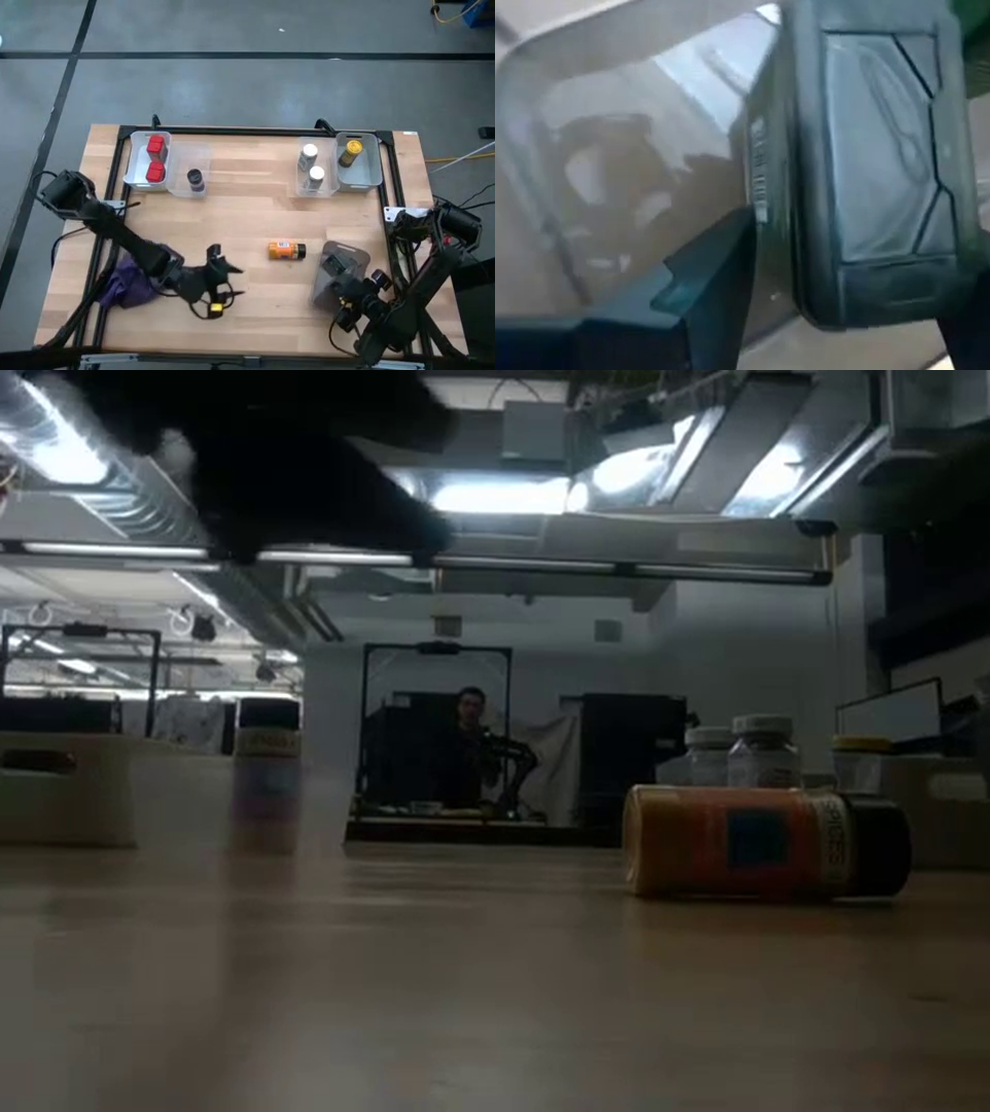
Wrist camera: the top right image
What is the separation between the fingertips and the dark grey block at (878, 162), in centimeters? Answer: The fingertips are 4 cm from the dark grey block at (878, 162).
